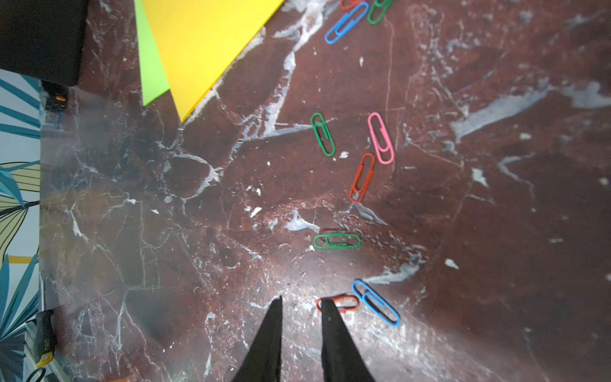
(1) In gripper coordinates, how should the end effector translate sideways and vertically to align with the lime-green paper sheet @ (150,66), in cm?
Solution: 16.8 centimetres left, 9.4 centimetres up.
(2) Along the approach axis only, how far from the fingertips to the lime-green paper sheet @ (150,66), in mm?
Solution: 205 millimetres.
